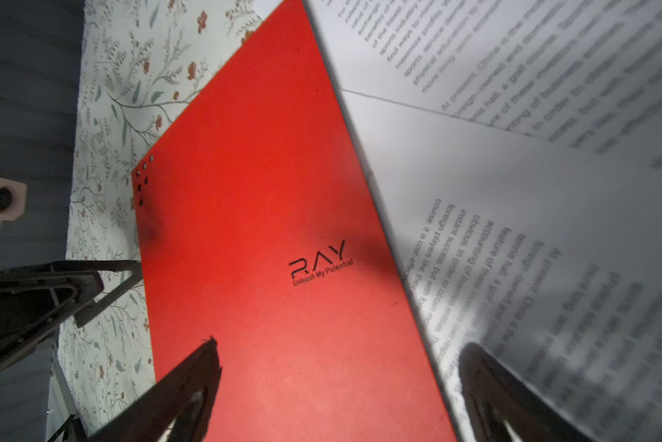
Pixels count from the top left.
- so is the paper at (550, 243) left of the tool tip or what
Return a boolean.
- False
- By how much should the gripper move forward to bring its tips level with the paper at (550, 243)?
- About 1.4 cm
